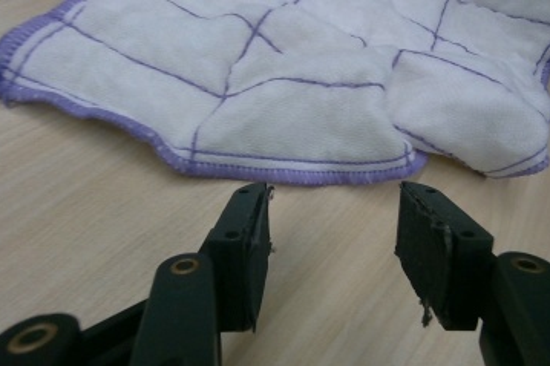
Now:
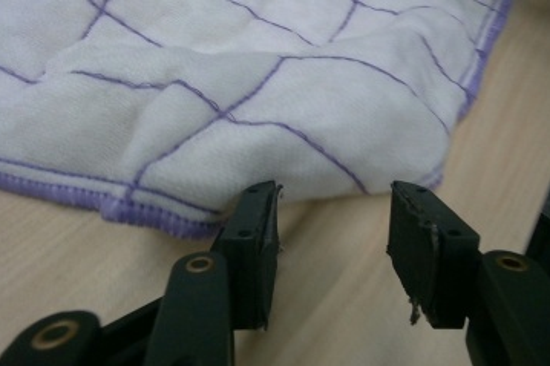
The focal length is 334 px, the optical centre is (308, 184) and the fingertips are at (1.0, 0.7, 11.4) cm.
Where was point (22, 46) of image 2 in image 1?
[210, 66]
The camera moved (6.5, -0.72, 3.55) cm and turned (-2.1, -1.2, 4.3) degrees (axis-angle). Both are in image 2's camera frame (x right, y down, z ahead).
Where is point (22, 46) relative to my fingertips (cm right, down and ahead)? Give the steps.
In image 1: (210, 66)
Lens distortion: small
Without the rotation = (210, 66) rotated by (2.1, 1.2, -4.3) degrees = (207, 60)
Parallax in x = 207 − 22 = 185 px
Pixels from centre = 207 − 308 = -101 px
Depth = (focal length × move right − pixels from centre × move ahead) ÷ parallax = (334 × 6.5 − (-101) × 3.55) ÷ 185 = (2171 − (-358.55)) ÷ 185 = 2529.55 ÷ 185 = 13.7 cm
Right of the camera ≈ -11.9 cm
Down from the camera ≈ -5.7 cm
Offset = (right, down, depth) − fingertips = (-11.9, -5.7, 13.7) − (1.0, 0.7, 11.4) = (-12.9, -6.4, 2.3) cm
Between the fingers? no
